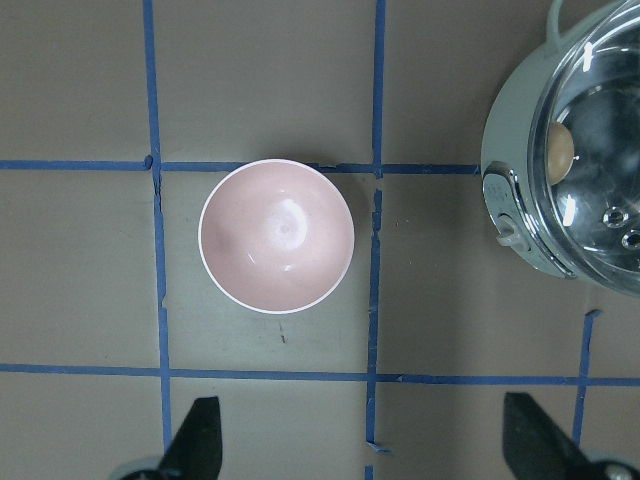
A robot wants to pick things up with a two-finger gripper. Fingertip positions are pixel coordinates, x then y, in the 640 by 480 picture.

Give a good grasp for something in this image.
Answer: [[214, 179], [268, 224]]

